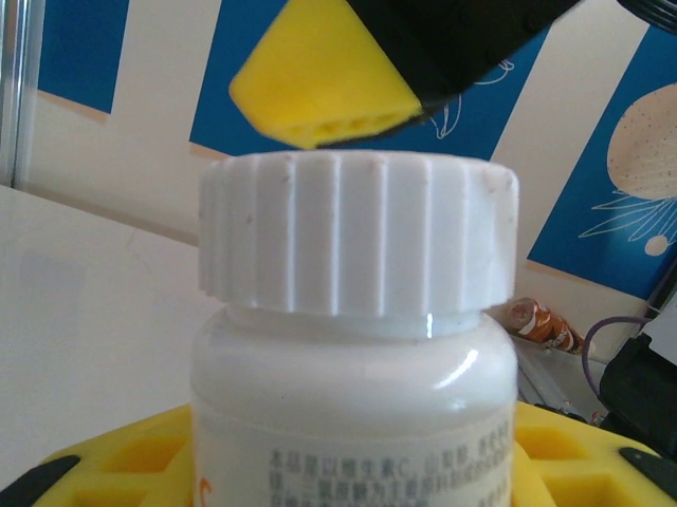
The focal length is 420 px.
**Question:** Depth to the ribbed white cap at [357, 238], please.
(a) 55mm
(b) 33mm
**Answer:** a

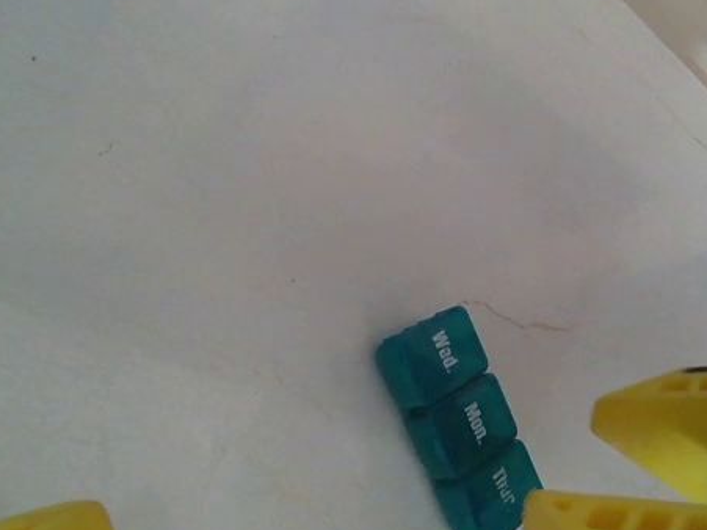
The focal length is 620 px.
**Question:** Depth to the teal pill box at [458, 427], please.
(a) 221mm
(b) 107mm
**Answer:** a

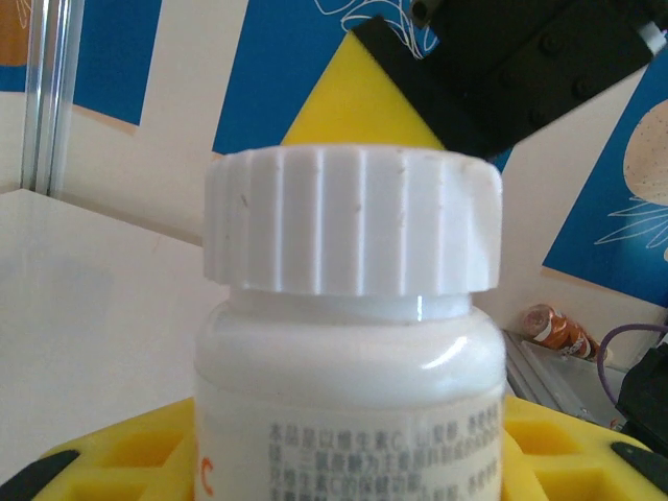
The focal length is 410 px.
**Question:** Depth to the ribbed white cap at [350, 219], please.
(a) 193mm
(b) 54mm
(c) 102mm
(d) 365mm
**Answer:** b

